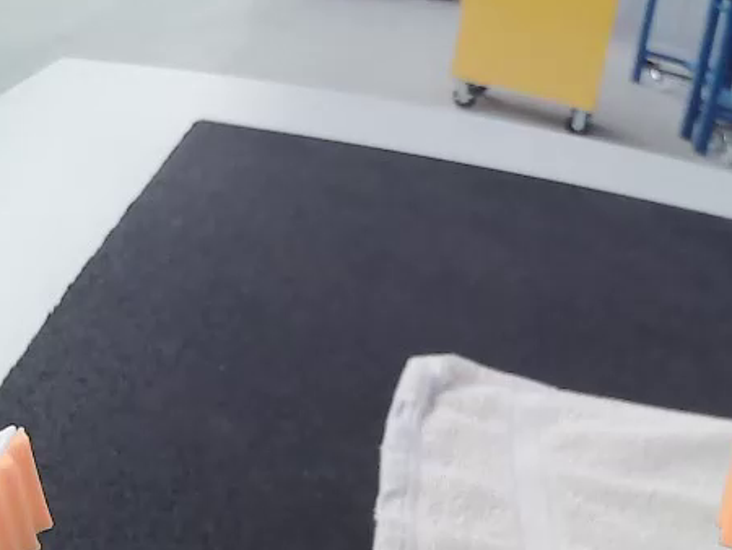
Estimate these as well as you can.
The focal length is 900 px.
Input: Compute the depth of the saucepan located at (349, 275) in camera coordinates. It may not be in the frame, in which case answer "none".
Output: none
Input: How do the spot at (483, 464) and the spot at (106, 178) compare, which is closer to the camera?
Output: That's the spot at (483, 464).
Input: Need depth of the towel located at (592, 539) from the camera. It may not be in the frame, in which case answer "none".
Output: It's about 40.3 centimetres away.
